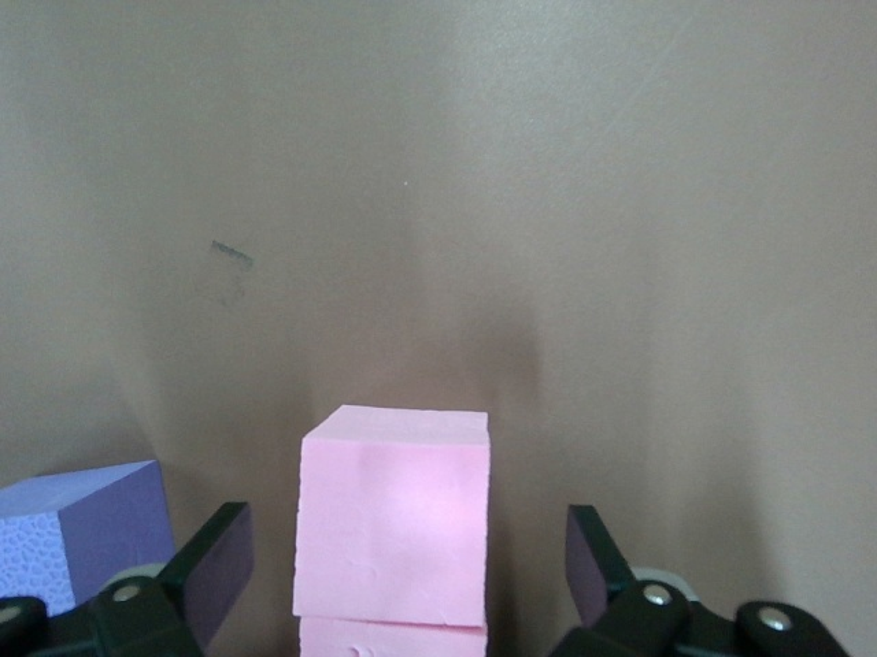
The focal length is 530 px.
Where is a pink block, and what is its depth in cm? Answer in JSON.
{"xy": [393, 529], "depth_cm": 16.9}
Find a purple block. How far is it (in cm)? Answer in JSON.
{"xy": [81, 534], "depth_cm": 18.2}
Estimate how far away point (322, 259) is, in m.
0.226
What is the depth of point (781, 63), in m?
0.217
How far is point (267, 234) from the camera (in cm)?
22.6
